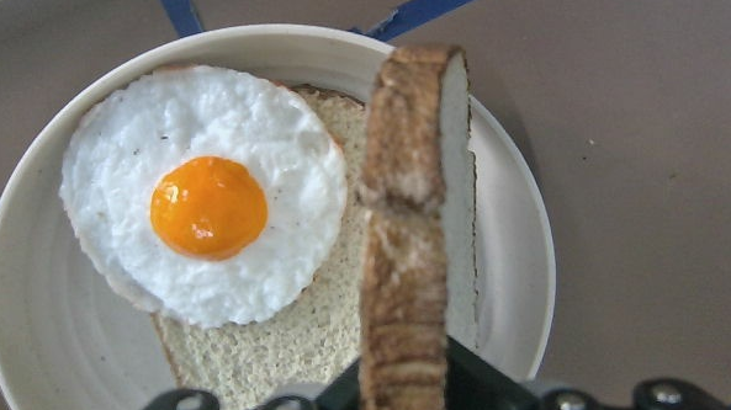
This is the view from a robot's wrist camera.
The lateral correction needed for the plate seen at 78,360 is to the left.
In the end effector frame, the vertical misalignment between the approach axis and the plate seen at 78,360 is 24 mm down.
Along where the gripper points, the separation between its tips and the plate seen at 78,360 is 49 mm.
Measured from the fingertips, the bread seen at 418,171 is 78 mm away.
